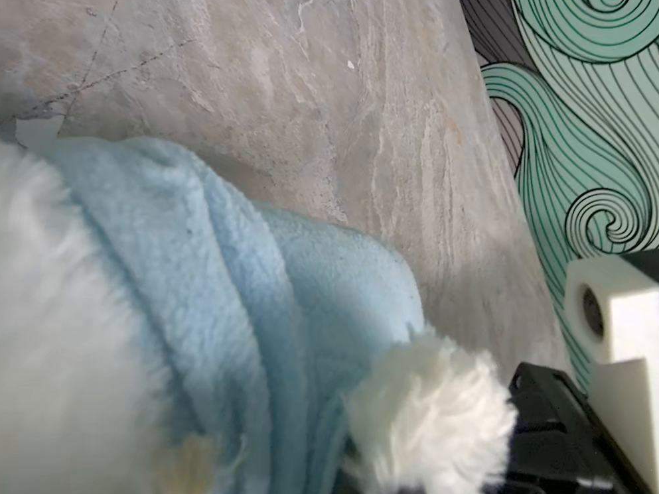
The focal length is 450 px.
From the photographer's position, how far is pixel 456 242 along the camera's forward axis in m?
0.444

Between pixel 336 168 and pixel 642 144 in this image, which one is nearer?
pixel 336 168

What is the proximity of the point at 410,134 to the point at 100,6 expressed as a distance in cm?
27.7

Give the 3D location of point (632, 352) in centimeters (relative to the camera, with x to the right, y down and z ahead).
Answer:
(11.0, 3.6, 15.6)

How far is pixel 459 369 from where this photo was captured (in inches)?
3.64

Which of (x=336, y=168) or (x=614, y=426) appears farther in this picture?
(x=336, y=168)

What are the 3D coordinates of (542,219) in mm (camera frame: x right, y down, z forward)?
(333, -41, 666)

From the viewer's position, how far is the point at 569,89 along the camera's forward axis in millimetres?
607

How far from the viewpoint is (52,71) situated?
0.207 metres

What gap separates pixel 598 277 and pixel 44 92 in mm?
243

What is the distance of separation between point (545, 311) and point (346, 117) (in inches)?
15.65

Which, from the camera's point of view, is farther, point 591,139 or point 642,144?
point 591,139

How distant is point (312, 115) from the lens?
12.86 inches

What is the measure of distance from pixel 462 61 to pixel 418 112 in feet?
0.589

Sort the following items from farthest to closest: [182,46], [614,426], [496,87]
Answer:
[496,87], [182,46], [614,426]

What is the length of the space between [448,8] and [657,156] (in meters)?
0.338

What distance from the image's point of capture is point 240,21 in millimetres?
294

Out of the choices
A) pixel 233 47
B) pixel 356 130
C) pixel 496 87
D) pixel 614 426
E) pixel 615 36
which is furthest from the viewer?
pixel 496 87

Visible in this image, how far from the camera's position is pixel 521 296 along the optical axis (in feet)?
1.743

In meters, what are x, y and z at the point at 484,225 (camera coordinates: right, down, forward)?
(0.181, -0.024, 0.502)

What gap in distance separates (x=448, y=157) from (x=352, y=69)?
6.16 inches

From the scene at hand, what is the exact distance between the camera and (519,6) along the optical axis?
0.626 m

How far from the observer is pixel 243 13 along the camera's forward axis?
0.979ft
